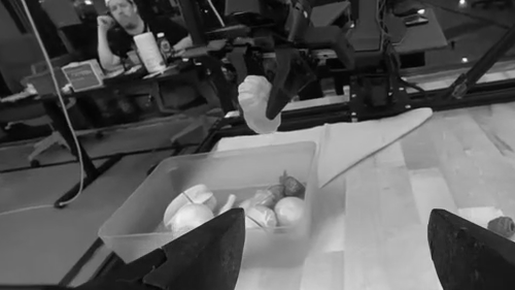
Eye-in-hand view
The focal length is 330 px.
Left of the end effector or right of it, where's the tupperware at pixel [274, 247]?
left

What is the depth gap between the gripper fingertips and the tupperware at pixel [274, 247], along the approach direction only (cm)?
21.6

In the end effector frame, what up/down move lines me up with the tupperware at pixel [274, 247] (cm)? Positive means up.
-15.3

